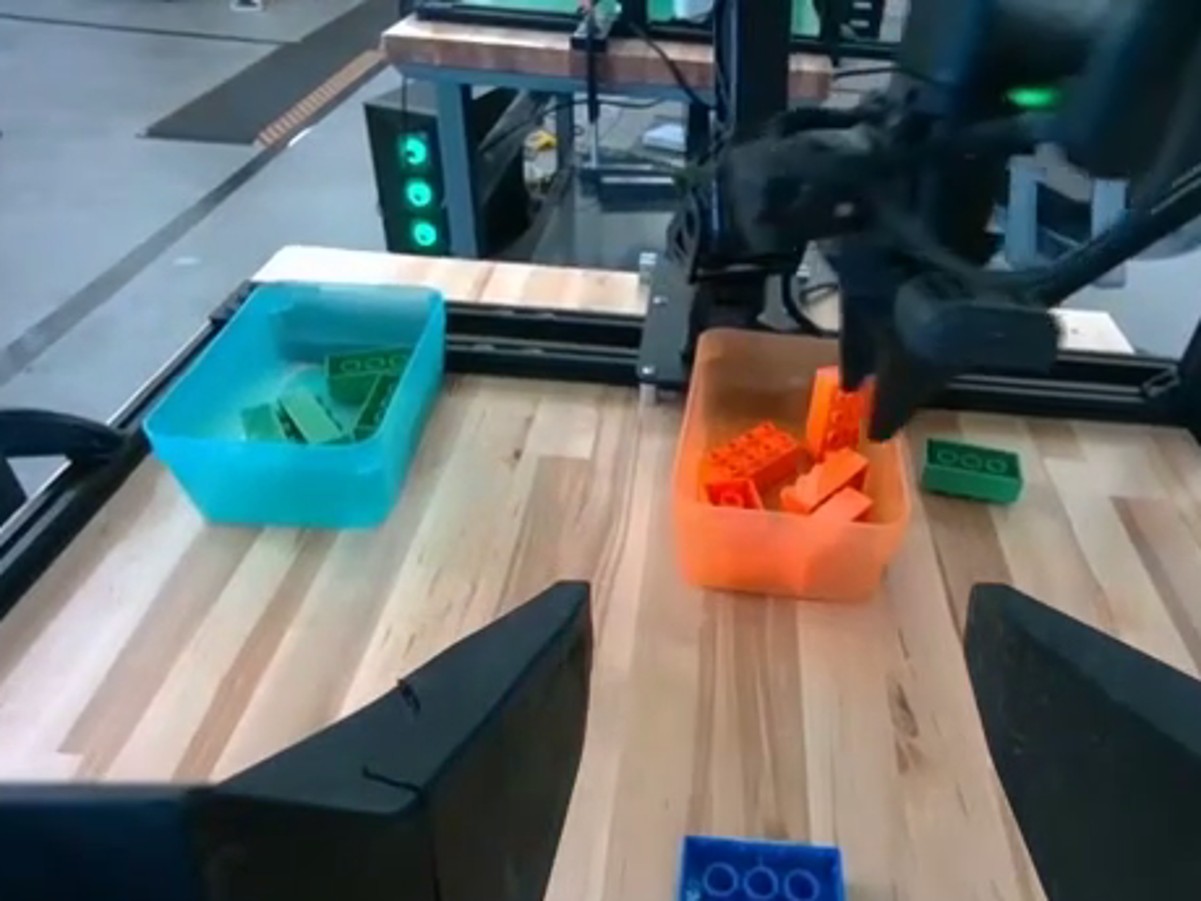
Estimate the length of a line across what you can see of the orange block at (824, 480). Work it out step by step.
Physical size ≈ 5.8 cm
Edge pixels: (781, 502), (866, 460)
Apparent size = sqrt((866 - 781)^2 + (502 - 460)^2) = 95 px
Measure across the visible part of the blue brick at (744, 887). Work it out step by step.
Physical size ≈ 6.4 cm
Edge pixels: (680, 887), (844, 887)
Apparent size = 844 - 680 = 164 px
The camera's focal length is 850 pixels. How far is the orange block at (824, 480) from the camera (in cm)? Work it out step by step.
Depth = focal length * physical size / apparent size = 850 * 5.8 / 95 = 51.9 cm
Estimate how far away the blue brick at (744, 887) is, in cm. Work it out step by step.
Depth = focal length * physical size / apparent size = 850 * 6.4 / 164 = 33.2 cm
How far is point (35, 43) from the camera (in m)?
4.14
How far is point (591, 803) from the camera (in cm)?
37.4
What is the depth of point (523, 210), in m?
2.45
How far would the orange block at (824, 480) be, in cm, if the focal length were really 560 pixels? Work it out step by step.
Depth = focal length * physical size / apparent size = 560 * 5.8 / 95 = 34.2 cm
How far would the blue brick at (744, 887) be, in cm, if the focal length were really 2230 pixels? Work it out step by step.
Depth = focal length * physical size / apparent size = 2230 * 6.4 / 164 = 87.0 cm
